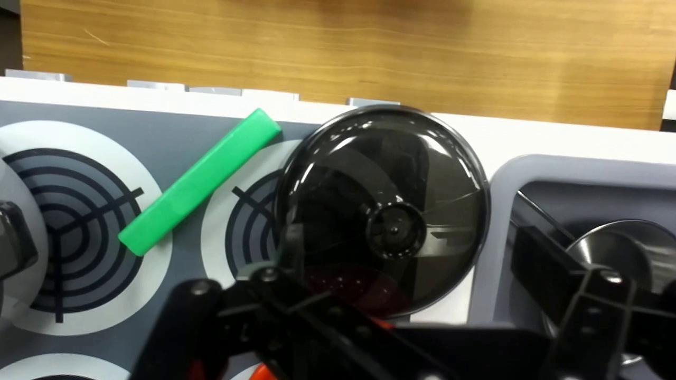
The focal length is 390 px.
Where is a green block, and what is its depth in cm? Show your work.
Position in the image: (256, 130)
Opposite edges: (127, 246), (269, 118)
Apparent size = √((269 − 127)² + (246 − 118)²) = 191 px
True size ≈ 9.1 cm
Depth = focal length × true size ÷ apparent size = 390 × 9.1 ÷ 191 = 18.6 cm
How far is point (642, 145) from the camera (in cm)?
22.8
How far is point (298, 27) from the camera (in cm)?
68.9
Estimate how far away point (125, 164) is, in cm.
20.3
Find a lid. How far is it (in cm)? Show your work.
Position in the image: (383, 185)
Opposite edges: (286, 165), (478, 248)
Apparent size = √((478 − 286)² + (248 − 165)²) = 209 px
True size ≈ 11.7 cm
Depth = focal length × true size ÷ apparent size = 390 × 11.7 ÷ 209 = 21.8 cm
